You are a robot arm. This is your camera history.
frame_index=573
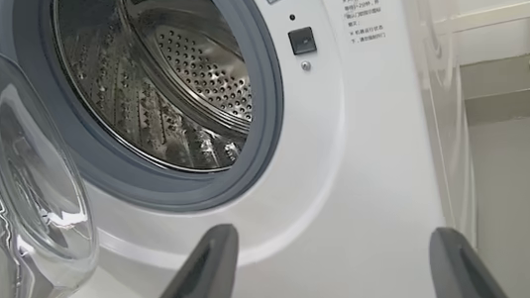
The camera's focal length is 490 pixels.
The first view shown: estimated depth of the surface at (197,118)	0.877 m
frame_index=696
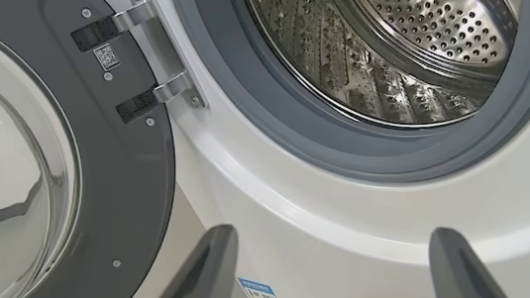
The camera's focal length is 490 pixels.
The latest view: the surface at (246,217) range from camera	0.554 m
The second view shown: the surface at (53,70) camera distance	0.433 m
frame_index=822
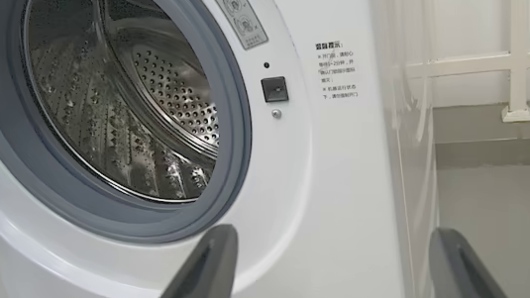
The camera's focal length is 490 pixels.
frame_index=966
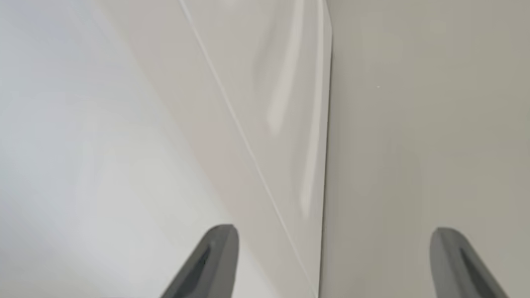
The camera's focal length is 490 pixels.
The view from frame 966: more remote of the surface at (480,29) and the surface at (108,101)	the surface at (480,29)
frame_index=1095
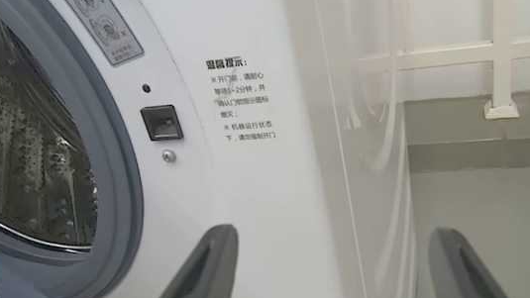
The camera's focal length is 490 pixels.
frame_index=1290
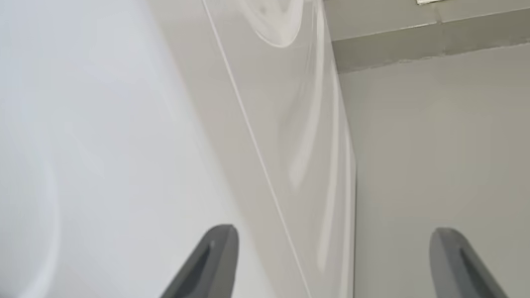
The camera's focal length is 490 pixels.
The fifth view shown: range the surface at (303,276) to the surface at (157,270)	0.123 m
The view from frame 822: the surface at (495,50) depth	1.077 m
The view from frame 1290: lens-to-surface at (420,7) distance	0.940 m
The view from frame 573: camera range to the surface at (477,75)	1.156 m
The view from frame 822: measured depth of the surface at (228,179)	0.485 m
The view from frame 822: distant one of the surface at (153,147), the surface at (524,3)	the surface at (524,3)
